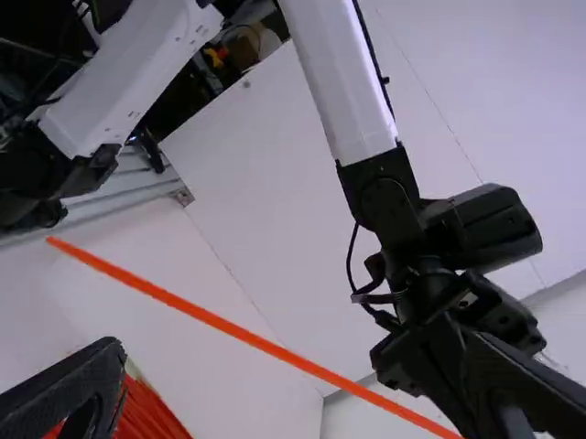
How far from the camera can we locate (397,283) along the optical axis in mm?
285

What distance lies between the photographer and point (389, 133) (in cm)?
28.2

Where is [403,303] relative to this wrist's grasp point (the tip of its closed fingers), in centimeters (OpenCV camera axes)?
(8.1, 2.5, 17.5)

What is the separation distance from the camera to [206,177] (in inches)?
33.53

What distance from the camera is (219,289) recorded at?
2.665 ft

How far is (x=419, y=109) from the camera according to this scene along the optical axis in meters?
0.751

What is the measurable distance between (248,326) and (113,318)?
0.361 meters

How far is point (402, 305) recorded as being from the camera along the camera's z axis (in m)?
0.270

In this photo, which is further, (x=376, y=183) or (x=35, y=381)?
(x=376, y=183)

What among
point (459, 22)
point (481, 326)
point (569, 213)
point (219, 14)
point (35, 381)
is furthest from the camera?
point (569, 213)

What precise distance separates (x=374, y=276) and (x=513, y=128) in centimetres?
59.4

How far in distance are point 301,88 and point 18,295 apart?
0.622 metres

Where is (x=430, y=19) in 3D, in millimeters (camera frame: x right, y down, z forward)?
(273, -408, 710)

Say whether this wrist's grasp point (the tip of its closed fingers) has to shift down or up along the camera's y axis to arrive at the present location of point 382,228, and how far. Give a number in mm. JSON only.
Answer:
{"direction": "up", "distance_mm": 31}

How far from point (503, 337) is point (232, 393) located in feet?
1.781

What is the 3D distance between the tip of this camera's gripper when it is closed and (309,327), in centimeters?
84.0

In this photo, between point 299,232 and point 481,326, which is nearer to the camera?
point 481,326

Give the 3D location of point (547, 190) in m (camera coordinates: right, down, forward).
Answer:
(0.533, -0.070, 0.750)

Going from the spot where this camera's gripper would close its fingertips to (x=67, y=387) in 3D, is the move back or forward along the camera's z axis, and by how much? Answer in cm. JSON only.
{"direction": "back", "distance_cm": 2.3}

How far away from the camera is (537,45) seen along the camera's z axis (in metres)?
0.693

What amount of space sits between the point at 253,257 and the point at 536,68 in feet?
2.362

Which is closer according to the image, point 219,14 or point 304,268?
point 219,14

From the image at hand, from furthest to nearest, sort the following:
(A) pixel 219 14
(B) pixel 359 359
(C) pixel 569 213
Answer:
(B) pixel 359 359 > (C) pixel 569 213 > (A) pixel 219 14

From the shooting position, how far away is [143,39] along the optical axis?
0.306 meters

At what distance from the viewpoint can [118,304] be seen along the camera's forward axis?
21.38 inches

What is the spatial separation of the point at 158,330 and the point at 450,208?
49.2cm

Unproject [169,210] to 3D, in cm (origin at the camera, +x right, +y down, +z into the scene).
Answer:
(-28.2, -2.9, 81.3)
